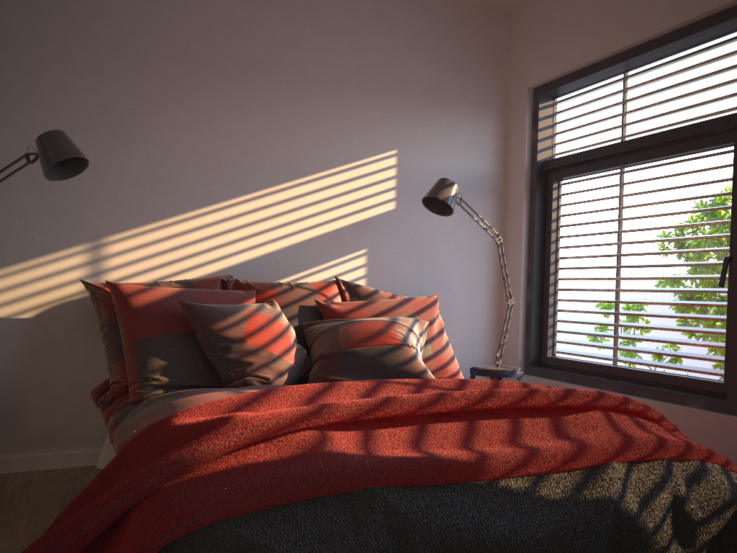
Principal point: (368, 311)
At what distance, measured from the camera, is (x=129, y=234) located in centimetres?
341

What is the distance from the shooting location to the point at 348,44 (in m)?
3.91

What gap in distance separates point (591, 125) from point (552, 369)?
1566mm

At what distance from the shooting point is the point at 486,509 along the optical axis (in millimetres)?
1681

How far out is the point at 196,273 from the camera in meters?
3.57

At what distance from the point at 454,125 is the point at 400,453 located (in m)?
3.05

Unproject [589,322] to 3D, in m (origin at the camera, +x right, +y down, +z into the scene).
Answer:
(1.39, 0.07, 4.00)

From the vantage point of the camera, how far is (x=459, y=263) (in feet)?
14.2

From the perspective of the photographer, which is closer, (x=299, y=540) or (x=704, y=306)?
(x=299, y=540)

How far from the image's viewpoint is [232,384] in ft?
9.00

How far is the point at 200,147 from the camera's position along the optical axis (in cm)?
355

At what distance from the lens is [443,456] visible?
1739 millimetres

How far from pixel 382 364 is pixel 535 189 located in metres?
2.06

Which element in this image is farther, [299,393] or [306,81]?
[306,81]

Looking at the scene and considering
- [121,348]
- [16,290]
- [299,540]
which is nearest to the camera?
[299,540]

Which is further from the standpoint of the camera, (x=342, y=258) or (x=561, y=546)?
(x=342, y=258)

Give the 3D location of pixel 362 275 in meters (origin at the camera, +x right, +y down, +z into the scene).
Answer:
(-0.04, -0.23, 4.02)

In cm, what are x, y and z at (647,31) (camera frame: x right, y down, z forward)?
(149, -150, 341)

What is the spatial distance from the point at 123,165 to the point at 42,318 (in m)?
0.89

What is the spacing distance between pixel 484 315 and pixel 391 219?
0.97m

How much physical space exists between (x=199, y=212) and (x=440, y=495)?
2442mm

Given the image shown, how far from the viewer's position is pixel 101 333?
337cm

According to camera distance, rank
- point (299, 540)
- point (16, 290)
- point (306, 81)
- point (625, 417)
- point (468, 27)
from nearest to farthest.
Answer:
1. point (299, 540)
2. point (625, 417)
3. point (16, 290)
4. point (306, 81)
5. point (468, 27)
